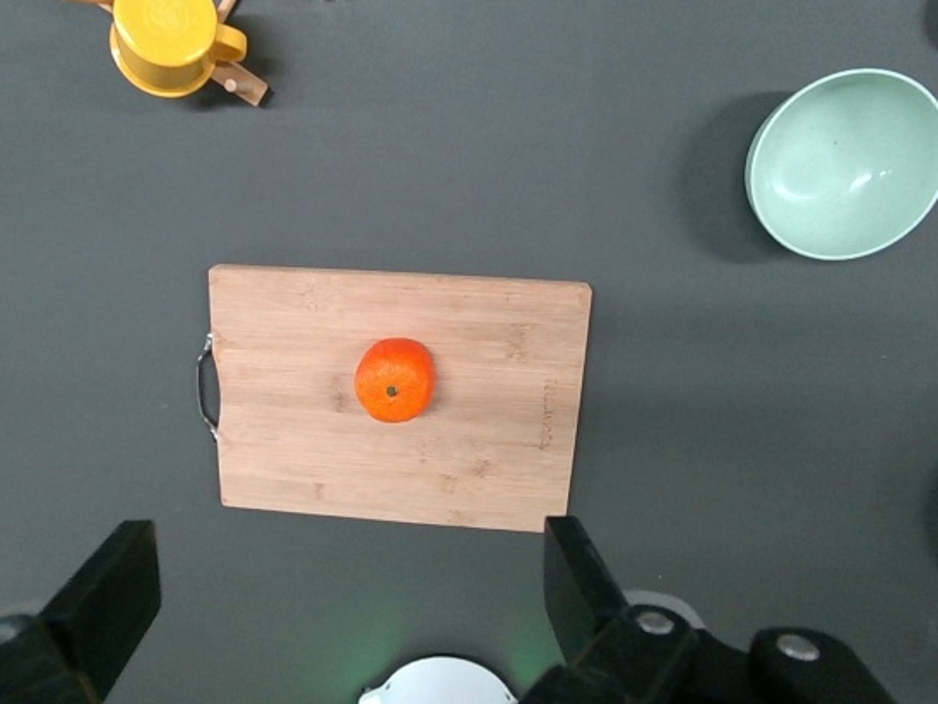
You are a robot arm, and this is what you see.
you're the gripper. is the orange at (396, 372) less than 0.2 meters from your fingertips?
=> nope
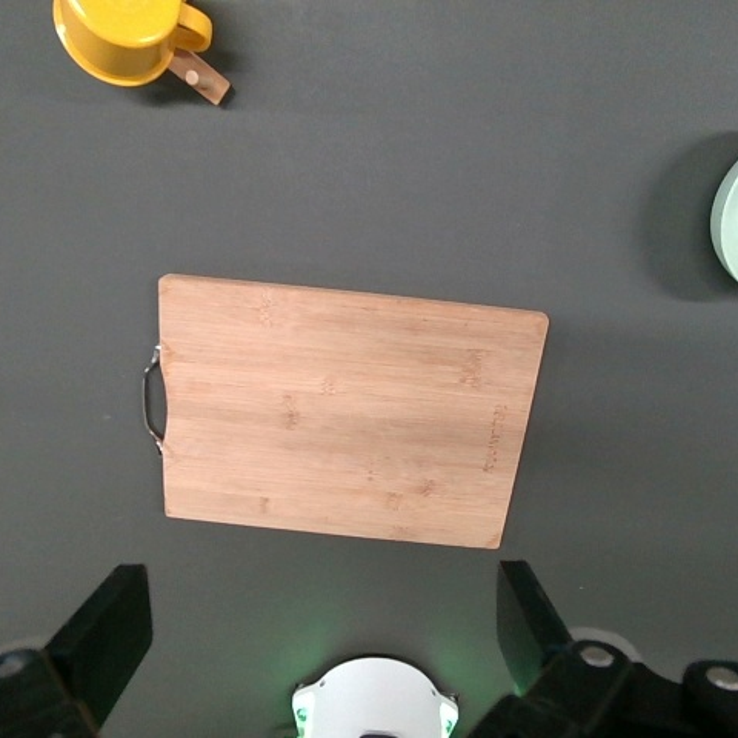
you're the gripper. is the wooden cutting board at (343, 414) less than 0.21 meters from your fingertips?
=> nope
